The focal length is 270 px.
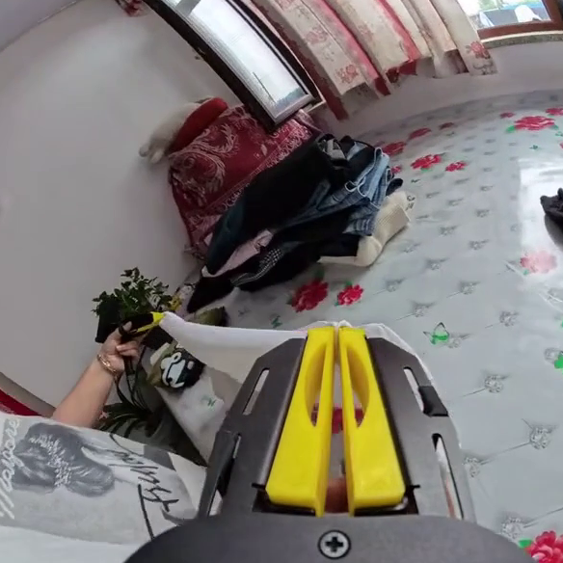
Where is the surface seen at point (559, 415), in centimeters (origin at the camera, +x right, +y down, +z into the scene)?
(45.0, 19.3, 24.9)

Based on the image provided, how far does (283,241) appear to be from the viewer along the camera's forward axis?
1.00 metres

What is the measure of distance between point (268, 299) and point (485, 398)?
884 millimetres

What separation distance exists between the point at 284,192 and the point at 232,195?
1.01 metres

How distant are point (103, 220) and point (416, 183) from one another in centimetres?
191.8

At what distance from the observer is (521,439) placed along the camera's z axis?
0.891 feet

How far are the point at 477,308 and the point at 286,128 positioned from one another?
1925 millimetres

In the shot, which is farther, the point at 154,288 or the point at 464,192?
the point at 154,288

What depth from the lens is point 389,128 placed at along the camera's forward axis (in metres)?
1.77

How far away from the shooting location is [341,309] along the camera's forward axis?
0.79m

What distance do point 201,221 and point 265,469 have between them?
6.422 ft

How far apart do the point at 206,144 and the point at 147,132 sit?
0.59 metres

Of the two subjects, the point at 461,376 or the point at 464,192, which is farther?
the point at 464,192

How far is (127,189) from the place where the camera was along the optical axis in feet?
5.92

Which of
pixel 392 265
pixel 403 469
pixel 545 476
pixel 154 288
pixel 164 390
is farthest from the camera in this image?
pixel 154 288

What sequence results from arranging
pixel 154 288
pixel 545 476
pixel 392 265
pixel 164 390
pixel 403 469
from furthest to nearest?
1. pixel 154 288
2. pixel 164 390
3. pixel 392 265
4. pixel 545 476
5. pixel 403 469

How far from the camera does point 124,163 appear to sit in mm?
1770

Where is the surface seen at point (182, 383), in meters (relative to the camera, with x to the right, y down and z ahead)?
(-0.418, 0.396, 1.033)

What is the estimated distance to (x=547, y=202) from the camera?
0.53 m

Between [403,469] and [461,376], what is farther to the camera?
[461,376]

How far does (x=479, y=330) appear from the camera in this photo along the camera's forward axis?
1.518 feet

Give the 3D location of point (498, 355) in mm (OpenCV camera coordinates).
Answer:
(415, 124, 398)

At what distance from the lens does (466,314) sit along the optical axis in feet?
1.67
